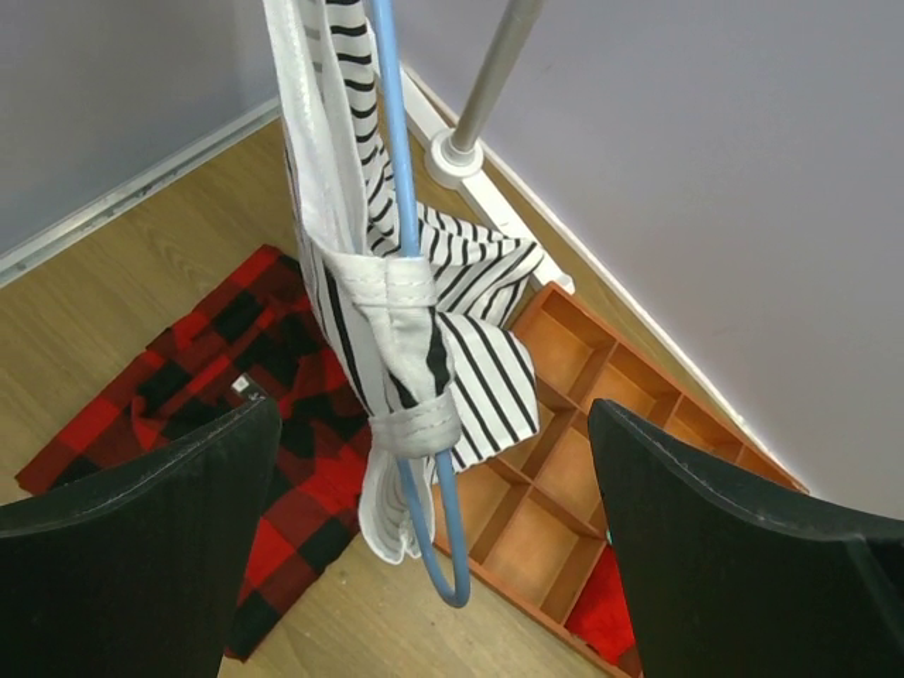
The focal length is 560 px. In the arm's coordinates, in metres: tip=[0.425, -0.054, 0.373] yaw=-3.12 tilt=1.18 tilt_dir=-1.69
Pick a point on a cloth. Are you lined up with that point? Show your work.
Cloth: at (252, 328)
Where the gripper would land if lowered straight down: (319, 474)
Gap right in the picture ≈ -0.062 m
Gap up in the picture ≈ 0.118 m
Picture right, in the arm's axes = (cos(yaw), sin(yaw)) = (cos(-3.12), sin(-3.12)) = (-1.000, -0.022)
Picture up, in the arm's axes = (-sin(yaw), cos(yaw)) = (0.022, -1.000)
Move = gap right * picture right + gap up * picture up = -0.062 * (-1.000, -0.022) + 0.118 * (0.022, -1.000) = (0.065, -0.117) m
New position = tip + move = (0.425, -0.054) + (0.065, -0.117) = (0.490, -0.171) m
Length of the move = sqrt(0.065^2 + (-0.117)^2) = 0.134 m
Lined up (within 0.02 m)? 0.134 >= 0.02, so no
